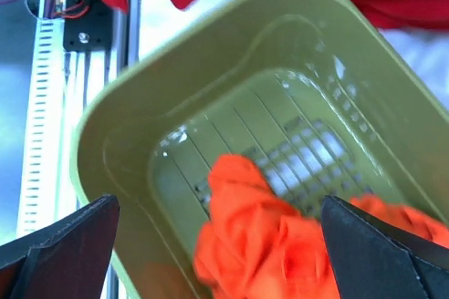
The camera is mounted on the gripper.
(1) How far is the crumpled orange garment located at x=283, y=273 from where the fingertips are? No need to be exact.
Solution: 19 cm.
(2) Based on this wrist cam shot, is the basket located at x=192, y=49 left of where the TCP is now?
Solution: Yes.
(3) distance from camera to the basket located at x=192, y=49? No need to be exact.
Solution: 32 cm.
